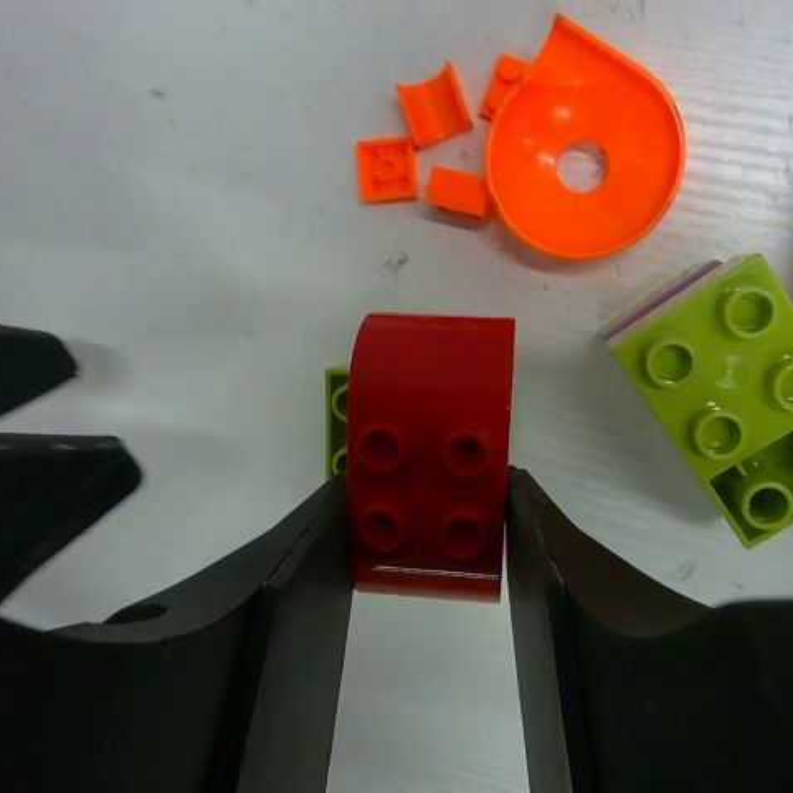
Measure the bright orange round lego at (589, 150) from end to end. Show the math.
Actual size ≈ 4.6 cm
Edge pixels: (531, 243), (641, 68)
Apparent size = √((641 - 531)² + (243 - 68)²) = 207 px
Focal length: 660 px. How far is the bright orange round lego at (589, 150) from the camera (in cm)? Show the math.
Depth = focal length × actual size / apparent size = 660 × 4.6 / 207 = 14.7 cm
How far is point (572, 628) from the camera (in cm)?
6.6
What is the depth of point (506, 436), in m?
0.122
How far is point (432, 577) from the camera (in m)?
0.129
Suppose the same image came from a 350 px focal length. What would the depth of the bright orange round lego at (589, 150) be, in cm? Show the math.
Depth = focal length × actual size / apparent size = 350 × 4.6 / 207 = 7.8 cm
